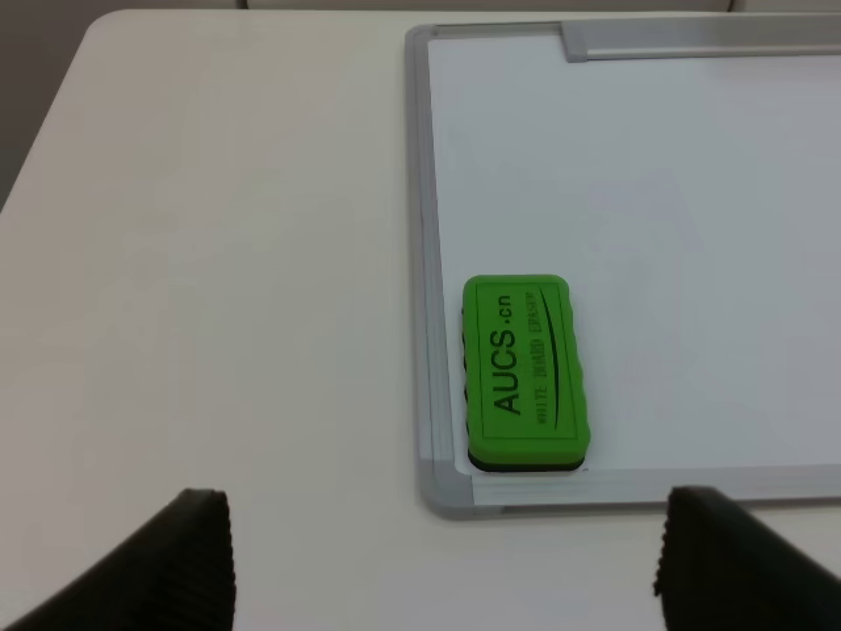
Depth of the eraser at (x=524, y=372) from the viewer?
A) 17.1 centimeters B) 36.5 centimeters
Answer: B) 36.5 centimeters
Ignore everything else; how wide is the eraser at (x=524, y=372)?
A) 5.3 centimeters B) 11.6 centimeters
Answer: A) 5.3 centimeters
